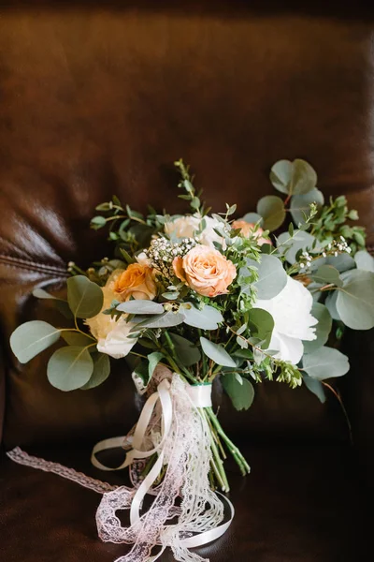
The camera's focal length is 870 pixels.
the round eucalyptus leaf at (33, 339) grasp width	41mm
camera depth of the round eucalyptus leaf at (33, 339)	1104mm
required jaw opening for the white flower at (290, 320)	101mm
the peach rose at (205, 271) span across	68mm
